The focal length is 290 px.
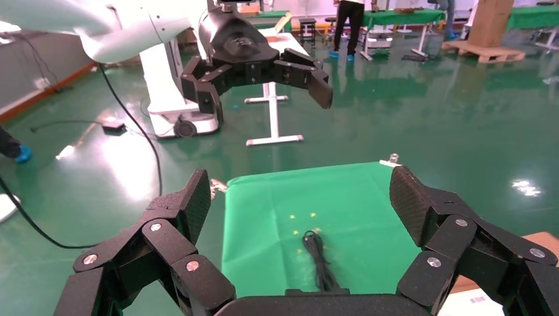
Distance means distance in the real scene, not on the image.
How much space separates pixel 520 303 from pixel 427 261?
3.2 cm

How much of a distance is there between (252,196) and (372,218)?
0.357 metres

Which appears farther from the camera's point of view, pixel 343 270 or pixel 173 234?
pixel 343 270

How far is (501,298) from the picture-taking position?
93 mm

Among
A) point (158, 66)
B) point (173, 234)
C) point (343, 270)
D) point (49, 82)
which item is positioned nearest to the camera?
point (173, 234)

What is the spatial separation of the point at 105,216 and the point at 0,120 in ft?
7.012

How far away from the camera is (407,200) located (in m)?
0.131

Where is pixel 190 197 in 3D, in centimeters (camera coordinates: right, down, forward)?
(-3.8, 1.5, 11.9)

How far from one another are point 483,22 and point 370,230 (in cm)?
454.1

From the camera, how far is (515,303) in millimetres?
86

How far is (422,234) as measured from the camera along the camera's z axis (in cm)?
11.8

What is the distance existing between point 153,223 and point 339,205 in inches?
30.83

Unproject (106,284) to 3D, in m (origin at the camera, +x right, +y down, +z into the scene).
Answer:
(-0.051, 0.036, 0.083)

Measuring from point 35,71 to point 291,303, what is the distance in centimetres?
428.1

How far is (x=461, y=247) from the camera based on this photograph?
8.7 centimetres

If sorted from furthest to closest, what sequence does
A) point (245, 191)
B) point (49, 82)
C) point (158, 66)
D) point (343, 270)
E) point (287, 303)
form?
point (49, 82) > point (158, 66) > point (245, 191) > point (343, 270) > point (287, 303)

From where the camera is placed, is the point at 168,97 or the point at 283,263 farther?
the point at 168,97

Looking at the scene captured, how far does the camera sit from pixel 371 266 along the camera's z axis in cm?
66.8

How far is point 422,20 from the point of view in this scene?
395.7 cm

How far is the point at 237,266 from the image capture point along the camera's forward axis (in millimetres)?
675

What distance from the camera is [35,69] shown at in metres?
3.194

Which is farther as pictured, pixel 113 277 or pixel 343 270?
pixel 343 270

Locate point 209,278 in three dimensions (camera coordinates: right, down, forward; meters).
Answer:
(-0.019, 0.032, 0.078)
